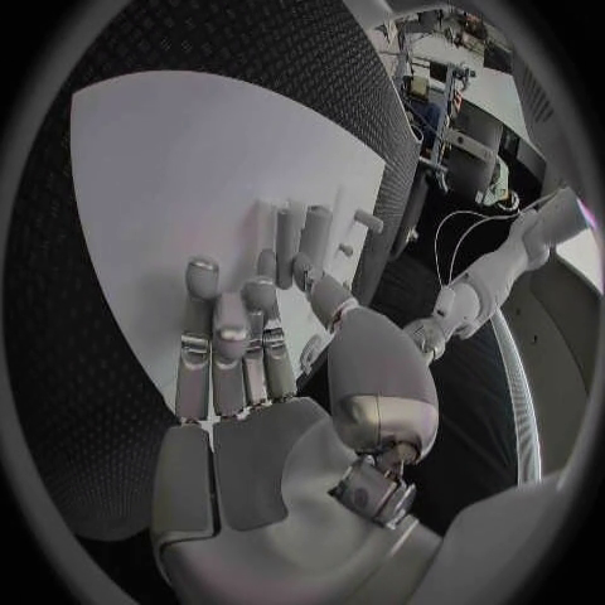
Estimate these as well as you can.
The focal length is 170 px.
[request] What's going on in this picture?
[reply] Seen through a round fisheye view, a grey mechanical hand hovers at a white surface with a few small pale objects on it, while another robot arm and a cluttered room are visible to the right.
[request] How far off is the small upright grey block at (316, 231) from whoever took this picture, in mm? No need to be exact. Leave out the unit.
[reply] 138
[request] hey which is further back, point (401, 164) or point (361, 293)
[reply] point (361, 293)
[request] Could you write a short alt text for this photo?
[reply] A wrist-camera view of a grey robotic hand reaching towards small pale objects on a white surface.
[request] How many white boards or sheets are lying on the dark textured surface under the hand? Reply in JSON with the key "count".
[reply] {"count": 1}
